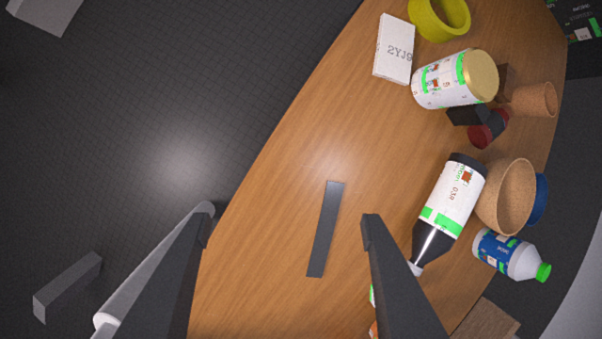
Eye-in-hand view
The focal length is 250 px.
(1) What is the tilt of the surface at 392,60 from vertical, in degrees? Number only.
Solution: 90
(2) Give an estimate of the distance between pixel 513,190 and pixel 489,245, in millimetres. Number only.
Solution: 116
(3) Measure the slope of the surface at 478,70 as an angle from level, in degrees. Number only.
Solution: 0
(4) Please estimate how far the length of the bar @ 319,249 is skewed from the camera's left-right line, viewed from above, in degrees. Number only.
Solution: 79
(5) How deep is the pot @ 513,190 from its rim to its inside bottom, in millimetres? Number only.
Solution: 75
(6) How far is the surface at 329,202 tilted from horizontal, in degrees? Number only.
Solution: 0
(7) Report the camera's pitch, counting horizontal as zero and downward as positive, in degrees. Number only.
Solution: 80
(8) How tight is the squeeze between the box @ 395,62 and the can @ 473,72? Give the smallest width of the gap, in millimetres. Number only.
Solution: 7
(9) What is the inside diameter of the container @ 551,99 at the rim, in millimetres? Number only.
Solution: 57
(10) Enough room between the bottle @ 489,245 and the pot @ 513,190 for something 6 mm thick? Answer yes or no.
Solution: yes
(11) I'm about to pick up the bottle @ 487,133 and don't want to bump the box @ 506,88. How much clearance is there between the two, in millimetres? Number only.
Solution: 9
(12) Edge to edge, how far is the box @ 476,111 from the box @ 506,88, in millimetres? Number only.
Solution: 92
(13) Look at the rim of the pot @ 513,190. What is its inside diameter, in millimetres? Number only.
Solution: 125
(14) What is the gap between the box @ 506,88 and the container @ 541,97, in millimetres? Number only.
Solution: 8
